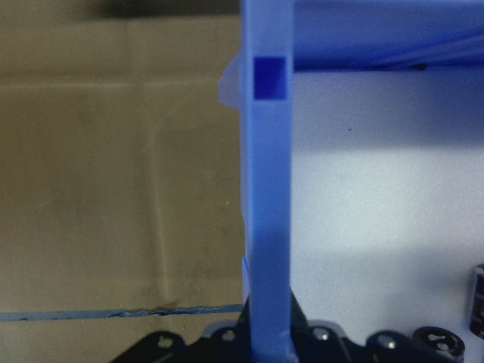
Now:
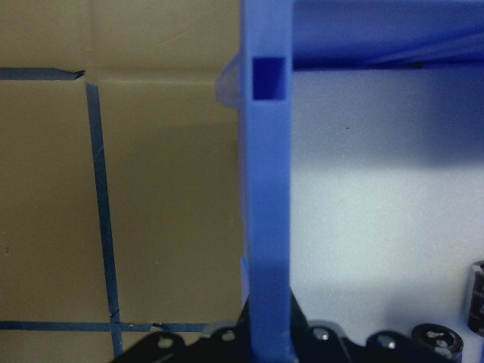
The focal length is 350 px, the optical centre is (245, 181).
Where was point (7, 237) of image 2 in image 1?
out of view
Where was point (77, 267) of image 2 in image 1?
out of view
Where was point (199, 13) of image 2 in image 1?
out of view
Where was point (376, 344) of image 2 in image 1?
on the gripper
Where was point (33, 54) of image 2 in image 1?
out of view
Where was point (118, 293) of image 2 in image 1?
out of view
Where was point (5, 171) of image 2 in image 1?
out of view
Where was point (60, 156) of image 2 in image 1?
out of view
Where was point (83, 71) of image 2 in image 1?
out of view
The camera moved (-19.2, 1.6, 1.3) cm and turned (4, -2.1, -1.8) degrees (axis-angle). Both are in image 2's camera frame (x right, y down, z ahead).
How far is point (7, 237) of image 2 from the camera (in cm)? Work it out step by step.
Match in image 1: out of view, so can't triangulate
Depth by eye: about 32.1 cm
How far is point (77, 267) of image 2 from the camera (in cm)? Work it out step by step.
Match in image 1: out of view, so can't triangulate
Depth by eye: about 32.7 cm
